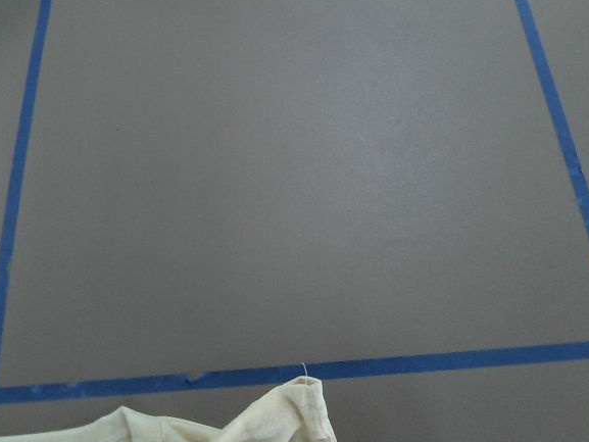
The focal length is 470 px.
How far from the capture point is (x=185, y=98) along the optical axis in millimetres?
365

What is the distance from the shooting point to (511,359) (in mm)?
283

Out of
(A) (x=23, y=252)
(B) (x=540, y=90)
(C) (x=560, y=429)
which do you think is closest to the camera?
(C) (x=560, y=429)

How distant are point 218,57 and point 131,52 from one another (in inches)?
2.90

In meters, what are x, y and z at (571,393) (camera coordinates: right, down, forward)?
(0.160, 0.100, 0.274)

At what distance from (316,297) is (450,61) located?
8.32 inches

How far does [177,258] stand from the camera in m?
0.32

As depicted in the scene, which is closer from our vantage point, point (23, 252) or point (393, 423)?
point (393, 423)

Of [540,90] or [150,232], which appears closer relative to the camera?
[150,232]

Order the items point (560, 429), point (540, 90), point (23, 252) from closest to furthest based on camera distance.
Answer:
point (560, 429) → point (23, 252) → point (540, 90)

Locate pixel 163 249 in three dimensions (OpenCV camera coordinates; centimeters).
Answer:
(-8.9, 1.9, 32.0)

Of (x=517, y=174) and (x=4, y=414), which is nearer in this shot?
(x=4, y=414)

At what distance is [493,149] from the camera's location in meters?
0.34

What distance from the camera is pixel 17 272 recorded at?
1.050 ft

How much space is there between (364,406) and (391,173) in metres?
0.16

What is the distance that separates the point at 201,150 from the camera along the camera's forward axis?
34.7 cm

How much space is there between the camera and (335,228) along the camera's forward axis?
1.050ft

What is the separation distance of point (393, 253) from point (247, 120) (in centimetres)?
14.6

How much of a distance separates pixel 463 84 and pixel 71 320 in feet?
1.06

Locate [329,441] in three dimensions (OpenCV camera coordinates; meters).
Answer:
(0.020, 0.125, 0.267)

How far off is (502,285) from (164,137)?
10.11 inches

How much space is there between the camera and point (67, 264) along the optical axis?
32.0cm

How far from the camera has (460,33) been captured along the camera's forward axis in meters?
0.38
